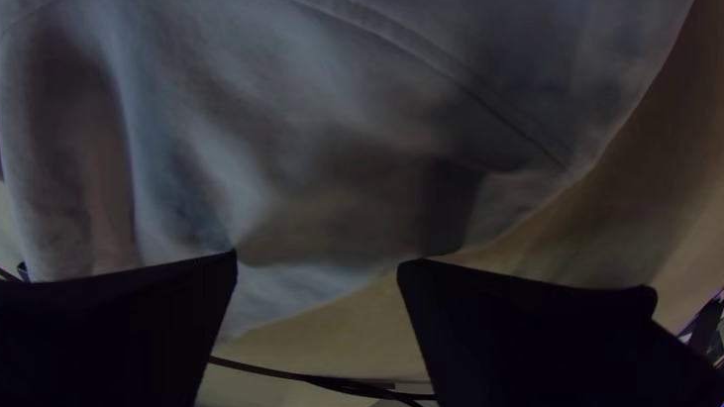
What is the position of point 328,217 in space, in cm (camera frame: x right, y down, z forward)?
(-1.0, 0.4, 9.9)

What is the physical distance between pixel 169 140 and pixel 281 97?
3.4 centimetres

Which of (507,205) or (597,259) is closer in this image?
(507,205)

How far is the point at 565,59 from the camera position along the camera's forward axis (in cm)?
6.5

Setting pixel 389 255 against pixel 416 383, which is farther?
pixel 416 383

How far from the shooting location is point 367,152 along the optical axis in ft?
0.276

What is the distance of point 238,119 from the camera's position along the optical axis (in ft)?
0.251

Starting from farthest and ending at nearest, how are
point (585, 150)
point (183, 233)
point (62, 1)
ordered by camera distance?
1. point (183, 233)
2. point (585, 150)
3. point (62, 1)

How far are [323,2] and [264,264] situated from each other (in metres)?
0.087

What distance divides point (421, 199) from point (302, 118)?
0.040 metres

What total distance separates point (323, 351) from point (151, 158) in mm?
132

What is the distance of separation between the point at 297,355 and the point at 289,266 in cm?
8.7

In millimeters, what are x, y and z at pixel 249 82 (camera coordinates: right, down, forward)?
(-25, -27, 71)

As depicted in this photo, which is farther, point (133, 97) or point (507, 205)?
point (507, 205)

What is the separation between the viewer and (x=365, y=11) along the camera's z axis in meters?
0.061

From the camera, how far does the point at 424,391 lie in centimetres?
22.4

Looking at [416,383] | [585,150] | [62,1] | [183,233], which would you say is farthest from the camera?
[416,383]

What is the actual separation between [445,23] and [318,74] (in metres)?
0.030

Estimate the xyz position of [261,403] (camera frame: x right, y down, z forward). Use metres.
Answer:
(-0.087, 0.192, 0.271)

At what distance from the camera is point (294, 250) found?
4.29 inches

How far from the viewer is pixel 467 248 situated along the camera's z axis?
0.110 meters

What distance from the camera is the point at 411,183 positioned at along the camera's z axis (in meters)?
0.092

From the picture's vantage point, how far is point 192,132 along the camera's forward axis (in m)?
0.078
